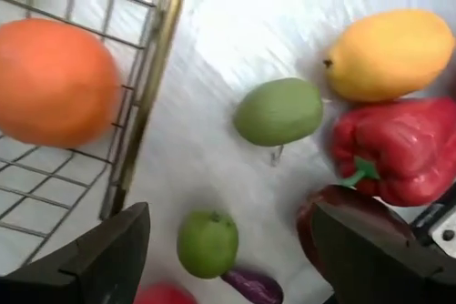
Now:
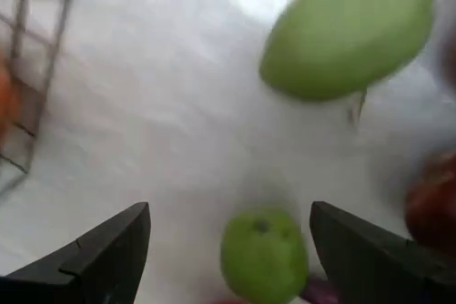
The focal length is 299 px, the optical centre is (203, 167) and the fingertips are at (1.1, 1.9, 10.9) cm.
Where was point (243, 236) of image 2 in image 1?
[203, 222]
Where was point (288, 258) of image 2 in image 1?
[227, 242]
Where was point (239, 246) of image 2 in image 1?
[198, 229]
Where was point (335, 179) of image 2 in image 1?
[257, 195]
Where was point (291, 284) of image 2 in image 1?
[228, 260]
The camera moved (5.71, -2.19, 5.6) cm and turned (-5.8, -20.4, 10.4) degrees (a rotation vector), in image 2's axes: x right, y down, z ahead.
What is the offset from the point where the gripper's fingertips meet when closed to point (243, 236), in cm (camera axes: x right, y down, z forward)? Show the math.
Same point in image 1: (203, 222)
Lens distortion: small
Without the rotation = (203, 222) rotated by (5.8, 20.4, -10.4) degrees = (321, 183)
Disparity in x = 321 - 243 = 78 px
Pixels from centre = 321 - 203 = 118 px
Depth = (focal length · move right - pixels from centre · move ahead) / disparity = (299 · 5.71 - 118 · 5.6) / 78 = (1707.29 - 660.8) / 78 = 1046.49 / 78 = 13.4 cm
Right of the camera = (x - centre x) · depth / focal length = (243 - 203) · 13.4 / 299 = 1.8 cm
Down from the camera = (y - centre y) · depth / focal length = (236 - 167) · 13.4 / 299 = 3.1 cm
Offset = (right, down, depth) - fingertips = (1.8, 3.1, 13.4) - (1.1, 1.9, 10.9) = (0.7, 1.2, 2.5) cm
Between the fingers? no
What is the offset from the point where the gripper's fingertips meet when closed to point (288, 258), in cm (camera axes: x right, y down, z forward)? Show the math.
Same point in image 1: (227, 242)
Lens distortion: small
Without the rotation = (227, 242) rotated by (5.8, 20.4, -10.4) degrees = (352, 200)
Disparity in x = 352 - 288 = 64 px
Pixels from centre = 352 - 203 = 149 px
Depth = (focal length · move right - pixels from centre · move ahead) / disparity = (299 · 5.71 - 149 · 5.6) / 64 = (1707.29 - 834.4) / 64 = 872.89 / 64 = 13.6 cm
Right of the camera = (x - centre x) · depth / focal length = (288 - 203) · 13.6 / 299 = 3.9 cm
Down from the camera = (y - centre y) · depth / focal length = (258 - 167) · 13.6 / 299 = 4.1 cm
Offset = (right, down, depth) - fingertips = (3.9, 4.1, 13.6) - (1.1, 1.9, 10.9) = (2.8, 2.2, 2.7) cm
Between the fingers? no
